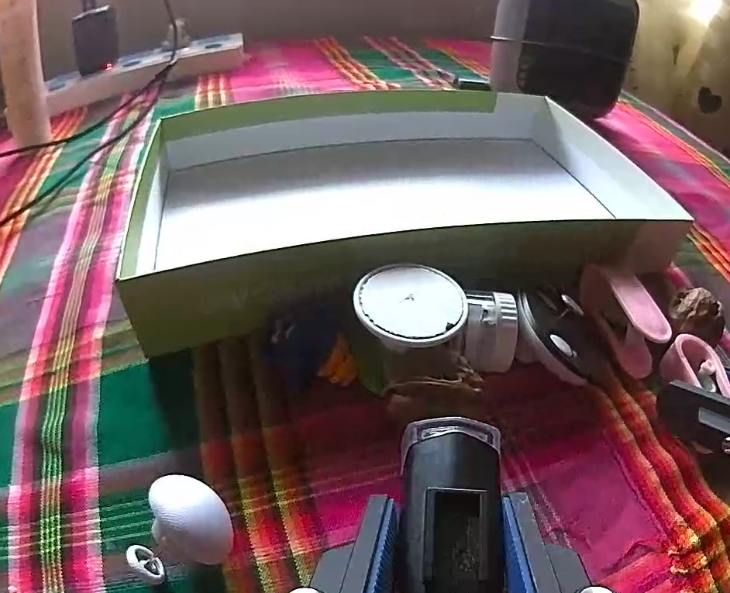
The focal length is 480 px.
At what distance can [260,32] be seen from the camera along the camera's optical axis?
22.51 inches

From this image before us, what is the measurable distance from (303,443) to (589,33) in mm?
363

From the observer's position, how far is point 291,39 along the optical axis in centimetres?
53.3

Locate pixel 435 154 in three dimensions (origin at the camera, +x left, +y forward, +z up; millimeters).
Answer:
(-40, 277, 86)

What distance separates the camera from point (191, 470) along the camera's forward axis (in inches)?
5.16

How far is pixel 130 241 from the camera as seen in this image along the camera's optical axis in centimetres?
16.2

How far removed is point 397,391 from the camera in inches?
5.11

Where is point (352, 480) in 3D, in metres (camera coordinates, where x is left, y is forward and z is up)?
(0.005, 0.130, -0.052)

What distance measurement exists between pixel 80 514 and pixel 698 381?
220 mm

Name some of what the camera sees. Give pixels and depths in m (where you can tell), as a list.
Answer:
- white-lidded jar (409, 310): 0.138 m
- white egg-shaped keyring (192, 519)

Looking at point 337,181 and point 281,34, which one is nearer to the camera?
point 337,181

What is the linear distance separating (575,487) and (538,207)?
161mm

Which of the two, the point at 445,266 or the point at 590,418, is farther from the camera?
the point at 445,266

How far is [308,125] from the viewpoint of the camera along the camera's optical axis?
26.7 centimetres

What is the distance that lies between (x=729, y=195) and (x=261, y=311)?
14.81 inches

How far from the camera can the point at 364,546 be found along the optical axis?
90 millimetres

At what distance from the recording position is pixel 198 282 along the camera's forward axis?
149mm

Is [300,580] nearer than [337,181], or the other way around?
[300,580]
